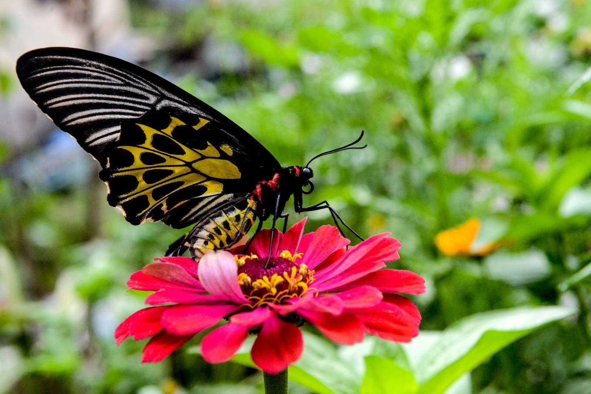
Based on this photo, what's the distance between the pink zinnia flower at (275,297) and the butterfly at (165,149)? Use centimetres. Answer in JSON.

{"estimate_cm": 6.5}

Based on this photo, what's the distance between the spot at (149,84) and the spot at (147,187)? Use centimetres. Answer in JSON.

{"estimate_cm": 3.2}

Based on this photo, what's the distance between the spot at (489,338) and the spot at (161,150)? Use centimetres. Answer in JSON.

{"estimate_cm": 10.8}

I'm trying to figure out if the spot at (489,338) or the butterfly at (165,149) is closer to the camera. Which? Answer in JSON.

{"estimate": "spot at (489,338)"}

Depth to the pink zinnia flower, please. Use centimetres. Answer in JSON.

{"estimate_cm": 16.6}

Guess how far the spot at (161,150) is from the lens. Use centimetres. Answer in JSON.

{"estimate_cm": 20.4}

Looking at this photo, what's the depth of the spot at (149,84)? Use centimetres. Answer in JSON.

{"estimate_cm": 19.4}

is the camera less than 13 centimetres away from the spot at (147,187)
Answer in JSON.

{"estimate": false}

